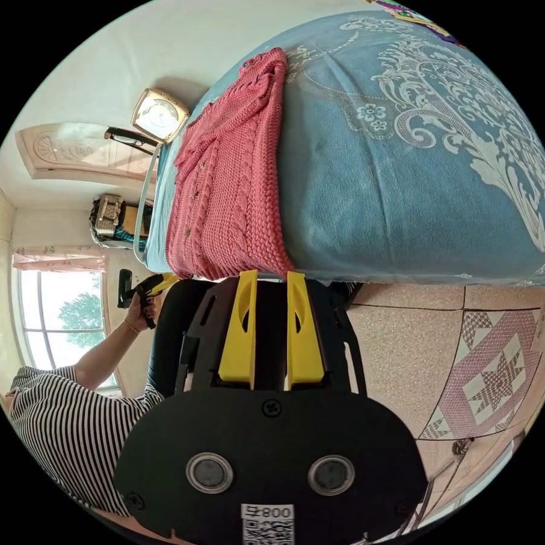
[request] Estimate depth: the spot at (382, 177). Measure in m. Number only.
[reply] 0.125
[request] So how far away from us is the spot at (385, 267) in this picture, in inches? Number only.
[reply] 6.4
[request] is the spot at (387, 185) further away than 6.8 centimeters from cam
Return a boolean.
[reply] True
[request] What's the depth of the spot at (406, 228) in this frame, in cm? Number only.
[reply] 11.7
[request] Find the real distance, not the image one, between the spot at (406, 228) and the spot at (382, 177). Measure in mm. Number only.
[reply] 54
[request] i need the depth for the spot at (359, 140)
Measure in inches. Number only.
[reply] 5.5
